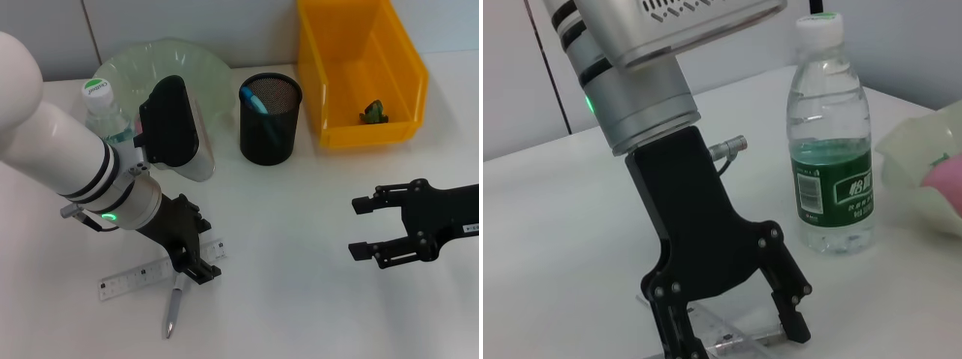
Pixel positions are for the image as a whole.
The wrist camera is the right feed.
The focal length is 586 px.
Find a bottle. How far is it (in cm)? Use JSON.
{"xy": [827, 130], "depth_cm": 41.0}
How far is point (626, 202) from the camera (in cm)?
61.6
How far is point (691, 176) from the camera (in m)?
0.314
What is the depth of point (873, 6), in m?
0.756
